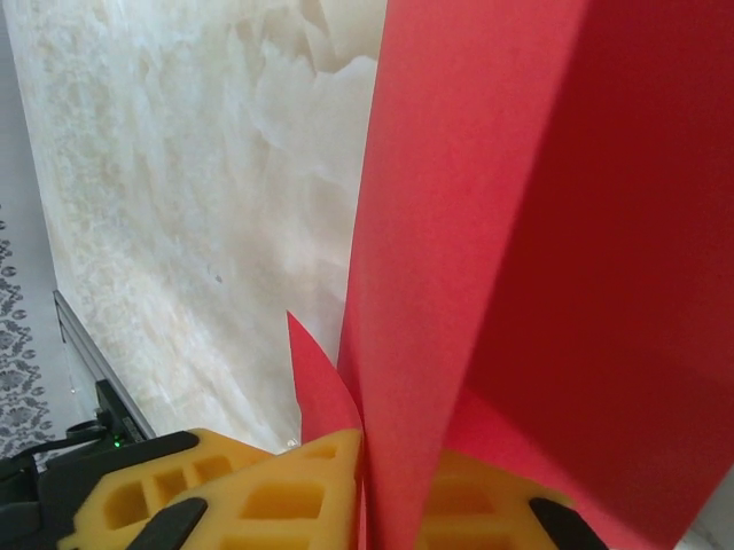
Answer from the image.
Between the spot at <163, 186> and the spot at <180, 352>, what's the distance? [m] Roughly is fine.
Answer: 0.10 metres
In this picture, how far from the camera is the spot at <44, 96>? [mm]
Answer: 381 millimetres
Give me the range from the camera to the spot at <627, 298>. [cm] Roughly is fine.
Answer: 8 centimetres
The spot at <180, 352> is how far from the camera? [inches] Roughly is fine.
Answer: 10 inches
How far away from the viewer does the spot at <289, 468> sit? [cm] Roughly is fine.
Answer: 7 centimetres
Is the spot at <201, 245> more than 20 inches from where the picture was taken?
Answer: No
